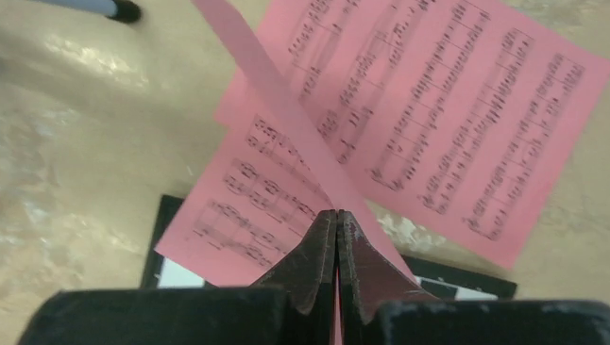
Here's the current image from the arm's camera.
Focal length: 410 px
(1) From the spot at pixel (x=595, y=129), how far is the spot at pixel (x=551, y=174)? In cm, please. Just the number.
Solution: 5.9
(2) I want to know how far the spot at pixel (x=149, y=235) is from the spot at pixel (x=602, y=8). In cm, please. Just the number.
Solution: 45.7
(3) I'd like to know the distance between the spot at pixel (x=469, y=199) and the spot at pixel (x=512, y=76). In cm, please. Just the number.
Solution: 11.7
(4) From where this photo was taken, how far away is the spot at pixel (x=550, y=237)? In cm, please. Just the number.
Solution: 36.4
(5) What's the depth of the spot at pixel (x=512, y=76) in this frame? In cm, please. Just the number.
Solution: 35.3
(6) the depth at the spot at pixel (x=149, y=235)? In cm, please. Just the number.
Solution: 37.5
(7) What's the z-distance of the spot at pixel (x=551, y=174) from the camera? In cm, please. Just the number.
Solution: 35.8
